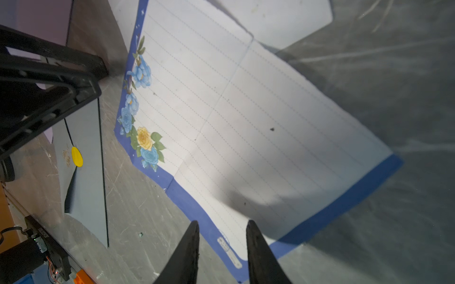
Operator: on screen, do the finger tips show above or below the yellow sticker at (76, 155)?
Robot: The finger tips appear below the yellow sticker at (76, 155) in the image.
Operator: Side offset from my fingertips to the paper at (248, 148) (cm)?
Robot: About 1.5 cm right.
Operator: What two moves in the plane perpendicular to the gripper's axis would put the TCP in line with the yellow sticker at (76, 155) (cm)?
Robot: Move 19.0 cm left and 2.2 cm down.
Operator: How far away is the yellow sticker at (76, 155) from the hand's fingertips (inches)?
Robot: 8.7 in away.
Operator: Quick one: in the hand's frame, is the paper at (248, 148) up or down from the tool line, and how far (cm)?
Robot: It's 3.9 cm up.
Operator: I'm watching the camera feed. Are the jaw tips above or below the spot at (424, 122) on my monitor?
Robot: In the picture, the jaw tips are below the spot at (424, 122).
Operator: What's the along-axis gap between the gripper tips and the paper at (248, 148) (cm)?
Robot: 2.3 cm from the fingertips.
